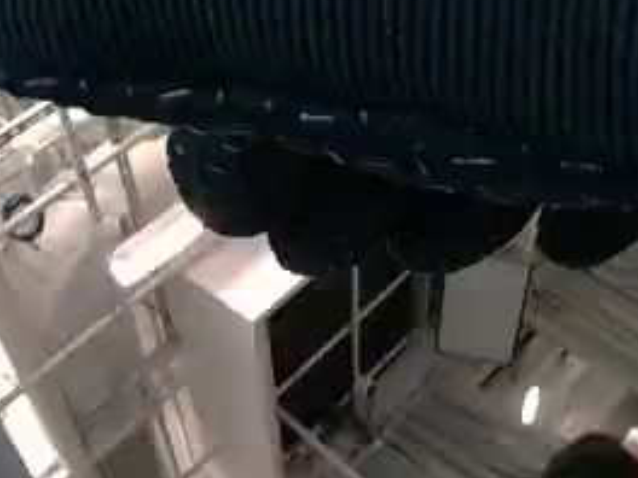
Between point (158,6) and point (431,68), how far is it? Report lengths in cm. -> Approximately 2.2 cm
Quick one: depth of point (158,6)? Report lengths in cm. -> Approximately 7.7 cm
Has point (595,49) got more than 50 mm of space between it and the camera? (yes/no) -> Yes
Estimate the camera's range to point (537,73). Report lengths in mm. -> Approximately 67 mm
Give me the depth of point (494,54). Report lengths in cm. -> Approximately 6.8 cm
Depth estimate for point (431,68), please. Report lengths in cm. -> Approximately 7.0 cm
